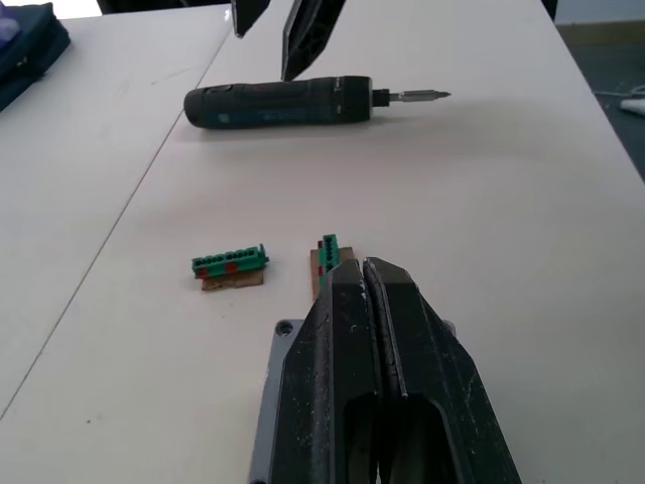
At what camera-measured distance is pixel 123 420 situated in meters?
0.180

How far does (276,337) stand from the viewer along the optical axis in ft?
0.460

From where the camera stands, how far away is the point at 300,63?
0.278 metres

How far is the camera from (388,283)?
0.074 m

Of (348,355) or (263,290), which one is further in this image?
(263,290)

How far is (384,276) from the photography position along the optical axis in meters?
0.077

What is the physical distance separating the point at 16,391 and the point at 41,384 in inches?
0.51

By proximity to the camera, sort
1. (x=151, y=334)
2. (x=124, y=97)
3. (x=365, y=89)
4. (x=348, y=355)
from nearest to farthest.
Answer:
(x=348, y=355) → (x=151, y=334) → (x=365, y=89) → (x=124, y=97)

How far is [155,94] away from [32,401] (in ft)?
1.011

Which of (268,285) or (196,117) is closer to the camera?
(268,285)

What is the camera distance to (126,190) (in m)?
0.301

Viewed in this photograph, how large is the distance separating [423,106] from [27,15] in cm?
48.9

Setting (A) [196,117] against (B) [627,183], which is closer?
(B) [627,183]

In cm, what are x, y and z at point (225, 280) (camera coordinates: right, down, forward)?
(-5.5, 2.3, 22.7)

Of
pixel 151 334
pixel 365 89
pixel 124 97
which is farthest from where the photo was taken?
pixel 124 97

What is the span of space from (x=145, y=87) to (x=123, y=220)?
204 mm

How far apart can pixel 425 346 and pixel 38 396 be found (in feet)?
0.712

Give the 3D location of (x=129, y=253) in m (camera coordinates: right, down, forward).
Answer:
(-0.124, 0.008, 0.255)

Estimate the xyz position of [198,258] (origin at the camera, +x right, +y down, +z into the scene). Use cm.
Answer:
(-7.0, 1.0, 22.5)

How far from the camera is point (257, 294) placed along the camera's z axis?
22.0 centimetres

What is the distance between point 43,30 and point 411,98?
0.459 meters

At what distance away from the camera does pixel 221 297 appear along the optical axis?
22.3cm

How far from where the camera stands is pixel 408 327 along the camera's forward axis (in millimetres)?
65
